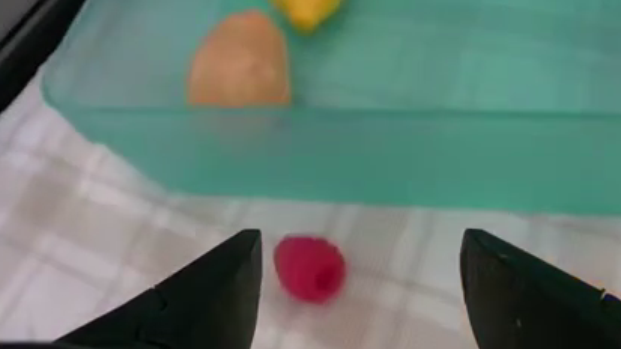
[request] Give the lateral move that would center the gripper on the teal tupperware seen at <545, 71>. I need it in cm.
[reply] Close to 8.7 centimetres right.
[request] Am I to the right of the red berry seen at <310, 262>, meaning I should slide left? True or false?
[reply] True
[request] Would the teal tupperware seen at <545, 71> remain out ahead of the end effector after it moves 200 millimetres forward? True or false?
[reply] False
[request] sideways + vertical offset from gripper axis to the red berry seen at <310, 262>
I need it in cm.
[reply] Move the gripper 1.4 centimetres left and 3.3 centimetres down.
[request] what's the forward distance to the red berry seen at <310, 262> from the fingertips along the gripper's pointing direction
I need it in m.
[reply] 0.051 metres or so.
